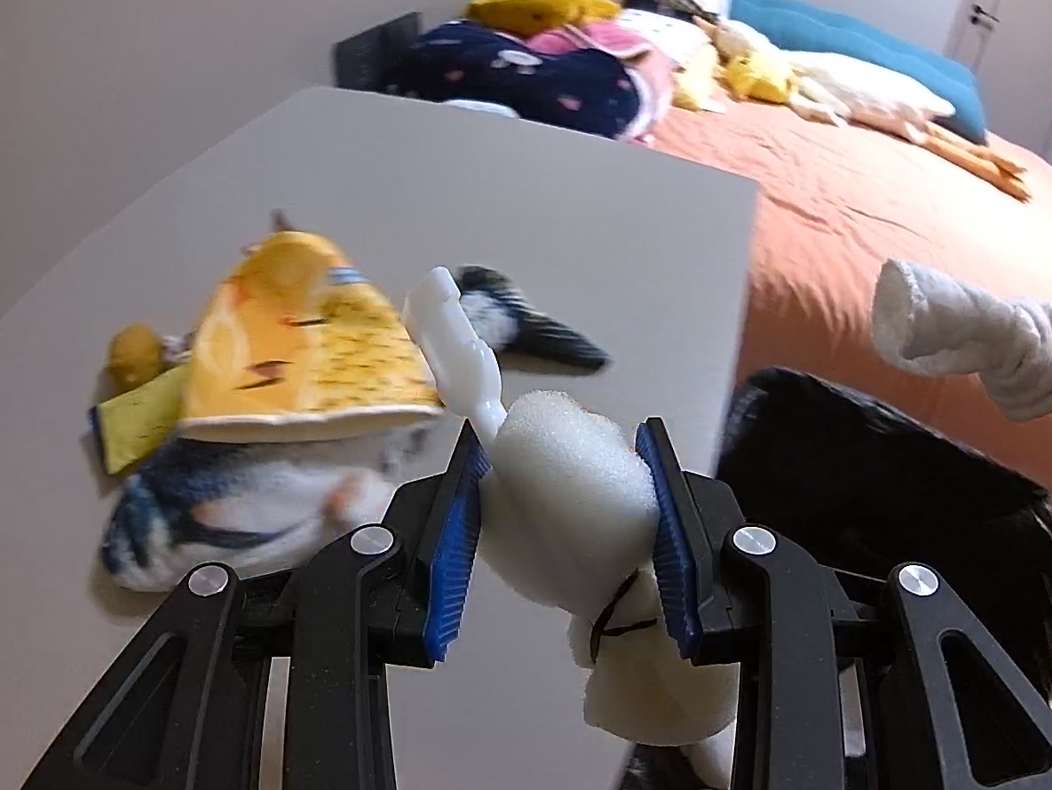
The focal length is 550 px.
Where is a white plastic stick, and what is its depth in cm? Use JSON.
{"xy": [455, 337], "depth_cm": 13.3}
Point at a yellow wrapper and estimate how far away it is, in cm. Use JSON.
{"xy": [136, 417], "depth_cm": 19.9}
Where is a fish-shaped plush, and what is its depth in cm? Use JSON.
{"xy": [233, 523], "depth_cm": 16.0}
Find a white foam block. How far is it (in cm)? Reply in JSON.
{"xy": [571, 497], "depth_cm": 9.9}
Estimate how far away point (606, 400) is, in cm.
27.1
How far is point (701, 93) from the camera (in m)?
1.283
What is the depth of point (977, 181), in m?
1.222
